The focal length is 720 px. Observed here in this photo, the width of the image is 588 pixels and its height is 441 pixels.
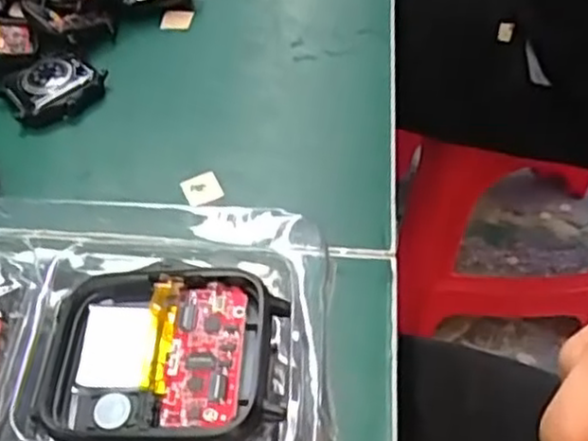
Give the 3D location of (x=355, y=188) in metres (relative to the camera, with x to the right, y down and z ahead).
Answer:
(0.025, -0.013, 0.308)

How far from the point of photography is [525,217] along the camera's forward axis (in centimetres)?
126.8

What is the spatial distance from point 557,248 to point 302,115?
39.76 inches

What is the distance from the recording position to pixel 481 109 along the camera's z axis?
0.693 m

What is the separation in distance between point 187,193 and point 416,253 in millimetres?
740

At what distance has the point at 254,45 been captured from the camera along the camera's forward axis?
37.2 cm

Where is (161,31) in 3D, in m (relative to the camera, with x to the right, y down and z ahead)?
(-0.069, -0.097, 0.372)

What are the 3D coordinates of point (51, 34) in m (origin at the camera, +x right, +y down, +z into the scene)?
(-0.120, -0.092, 0.352)

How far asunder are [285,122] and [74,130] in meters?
0.098

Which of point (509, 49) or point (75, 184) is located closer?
point (75, 184)

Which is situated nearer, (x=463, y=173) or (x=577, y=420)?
(x=577, y=420)

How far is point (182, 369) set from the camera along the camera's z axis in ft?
0.441

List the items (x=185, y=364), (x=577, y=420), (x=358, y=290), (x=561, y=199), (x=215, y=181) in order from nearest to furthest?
(x=185, y=364) → (x=577, y=420) → (x=358, y=290) → (x=215, y=181) → (x=561, y=199)

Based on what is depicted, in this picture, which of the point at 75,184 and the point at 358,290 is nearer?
the point at 358,290

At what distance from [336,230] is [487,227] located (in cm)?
101.4

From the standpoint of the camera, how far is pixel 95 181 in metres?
0.313

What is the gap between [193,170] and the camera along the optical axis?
1.024 ft

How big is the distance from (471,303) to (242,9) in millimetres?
731

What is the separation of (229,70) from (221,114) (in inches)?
1.37

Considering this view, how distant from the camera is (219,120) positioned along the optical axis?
0.331 m

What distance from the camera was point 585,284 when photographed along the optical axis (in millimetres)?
1018

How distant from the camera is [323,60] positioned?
0.359 metres

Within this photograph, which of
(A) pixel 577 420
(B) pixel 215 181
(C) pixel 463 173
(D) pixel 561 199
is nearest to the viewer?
(A) pixel 577 420
